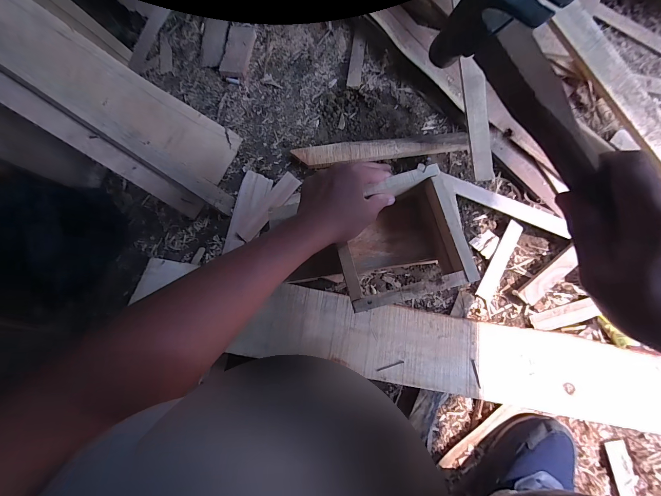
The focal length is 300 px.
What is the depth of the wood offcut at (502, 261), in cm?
53.6
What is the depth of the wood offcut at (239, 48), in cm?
63.0
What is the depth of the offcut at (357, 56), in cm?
60.2
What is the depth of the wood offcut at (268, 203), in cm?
56.7
